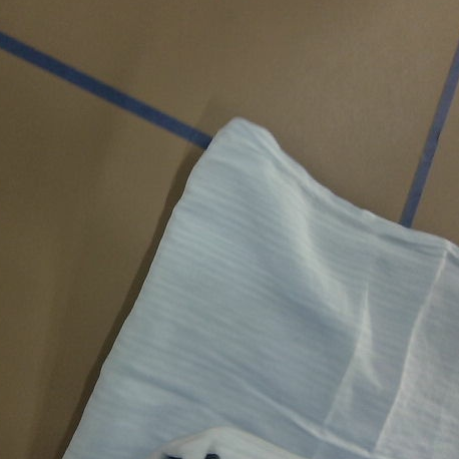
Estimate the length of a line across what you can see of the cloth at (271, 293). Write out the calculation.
True span: about 20.0 cm
Edges: (271, 135), (271, 442)
Span in the image = 442 - 135 = 307 px
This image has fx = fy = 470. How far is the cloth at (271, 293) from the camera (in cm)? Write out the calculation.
Depth = focal length * true span / span in the image = 470 * 20.0 / 307 = 30.6 cm
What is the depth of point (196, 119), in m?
0.316
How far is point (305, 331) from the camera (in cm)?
31.6
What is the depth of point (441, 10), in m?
0.353
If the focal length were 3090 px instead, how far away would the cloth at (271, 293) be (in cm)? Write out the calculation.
Depth = focal length * true span / span in the image = 3090 * 20.0 / 307 = 201.3 cm
